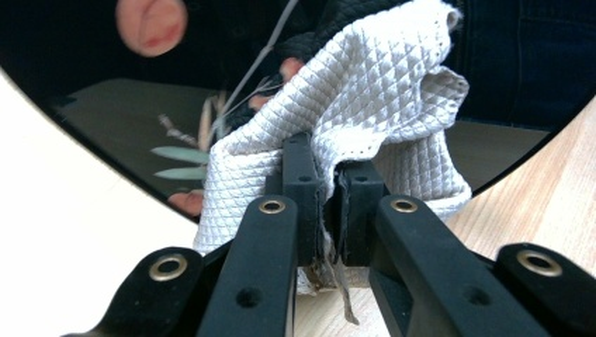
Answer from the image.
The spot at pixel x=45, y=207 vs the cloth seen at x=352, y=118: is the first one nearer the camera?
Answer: no
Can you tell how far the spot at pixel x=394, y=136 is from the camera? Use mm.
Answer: 91 mm
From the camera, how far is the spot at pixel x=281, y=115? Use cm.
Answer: 9.7 cm
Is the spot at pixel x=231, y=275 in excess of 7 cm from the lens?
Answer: no
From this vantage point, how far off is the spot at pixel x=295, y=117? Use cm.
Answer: 9.8 cm
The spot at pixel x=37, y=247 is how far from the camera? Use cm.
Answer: 15.9 cm
